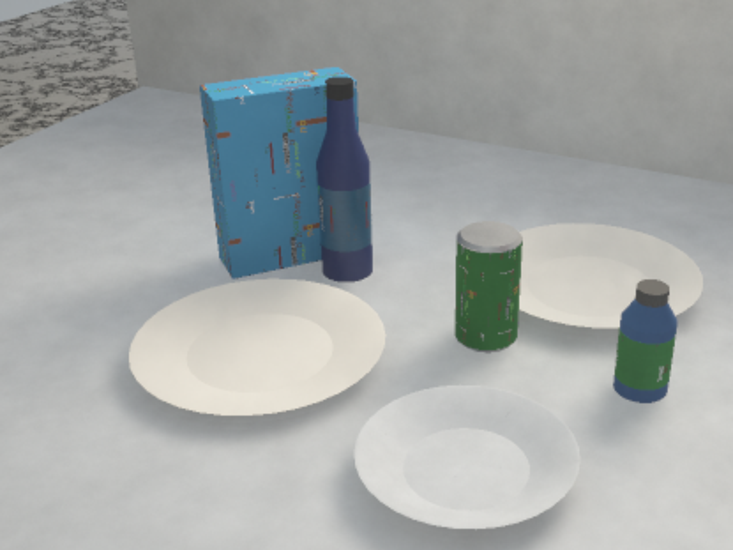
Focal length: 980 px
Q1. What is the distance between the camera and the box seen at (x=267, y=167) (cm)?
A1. 111.5 centimeters.

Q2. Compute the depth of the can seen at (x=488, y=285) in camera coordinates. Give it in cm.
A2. 96.4 centimeters.

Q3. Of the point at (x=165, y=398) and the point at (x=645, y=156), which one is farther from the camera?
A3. The point at (x=645, y=156).

